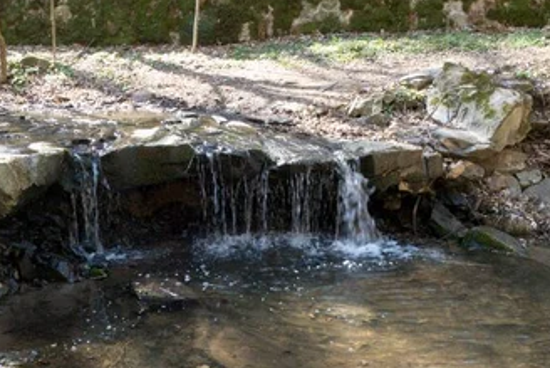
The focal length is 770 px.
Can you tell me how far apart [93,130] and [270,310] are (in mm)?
3167

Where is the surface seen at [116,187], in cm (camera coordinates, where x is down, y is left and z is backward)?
(3, 156, -754)

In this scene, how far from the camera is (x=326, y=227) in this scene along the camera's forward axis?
8.23m

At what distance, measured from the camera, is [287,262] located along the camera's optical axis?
750 centimetres

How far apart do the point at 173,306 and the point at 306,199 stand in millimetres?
2258

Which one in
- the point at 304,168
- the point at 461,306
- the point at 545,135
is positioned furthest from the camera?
the point at 545,135

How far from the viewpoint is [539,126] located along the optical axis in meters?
9.32

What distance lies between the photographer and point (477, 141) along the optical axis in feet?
28.2

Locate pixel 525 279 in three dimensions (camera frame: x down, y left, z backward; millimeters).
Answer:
(869, -2258, -7169)

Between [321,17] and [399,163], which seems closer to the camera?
[399,163]

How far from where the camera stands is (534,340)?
5.83 metres

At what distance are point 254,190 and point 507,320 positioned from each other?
9.31ft

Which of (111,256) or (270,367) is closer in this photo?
(270,367)

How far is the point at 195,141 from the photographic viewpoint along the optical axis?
781cm

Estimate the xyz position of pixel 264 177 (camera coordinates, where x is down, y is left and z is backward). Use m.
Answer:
(-0.07, 0.12, -7.87)

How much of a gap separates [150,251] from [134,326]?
1.92 metres

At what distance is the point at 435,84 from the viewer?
30.8 ft

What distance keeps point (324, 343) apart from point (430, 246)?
279 centimetres

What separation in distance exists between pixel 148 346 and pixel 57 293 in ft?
4.67

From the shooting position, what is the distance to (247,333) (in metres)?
5.78

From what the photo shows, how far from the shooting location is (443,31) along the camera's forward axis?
13491 millimetres

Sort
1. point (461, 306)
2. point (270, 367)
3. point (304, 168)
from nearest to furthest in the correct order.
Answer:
point (270, 367), point (461, 306), point (304, 168)

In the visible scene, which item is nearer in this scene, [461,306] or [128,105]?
[461,306]
